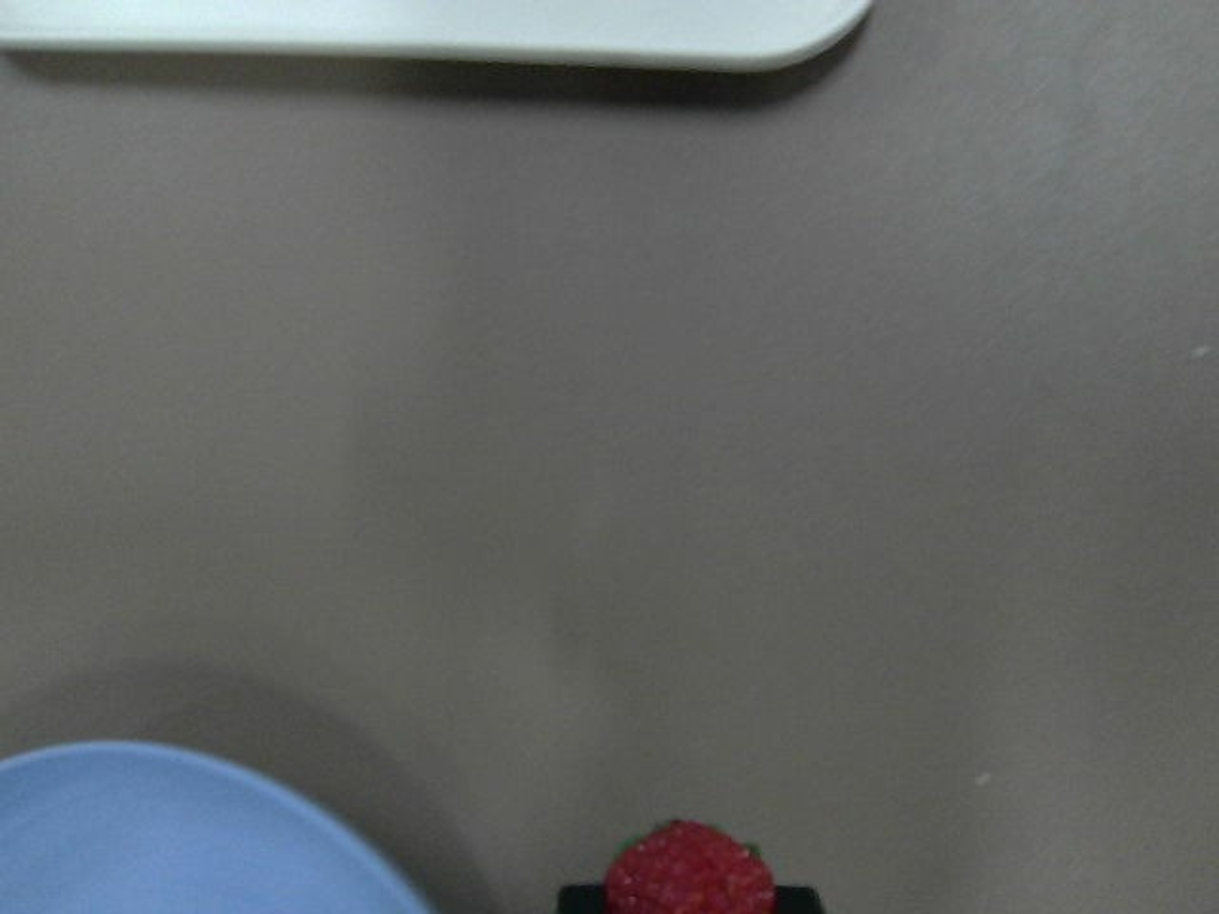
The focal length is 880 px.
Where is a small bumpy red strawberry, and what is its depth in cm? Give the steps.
Pixel: (690, 873)
Edge pixels: (610, 867), (768, 867)
Size in pixels = 768 − 610 = 158 px
Real size ≈ 2.7 cm
Depth = focal length × real size / size in pixels = 880 × 2.7 / 158 = 15.0 cm
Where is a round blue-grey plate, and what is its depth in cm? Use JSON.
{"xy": [172, 831], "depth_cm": 24.8}
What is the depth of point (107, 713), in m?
0.257
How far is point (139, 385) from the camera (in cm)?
26.3
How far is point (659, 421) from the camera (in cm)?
23.0
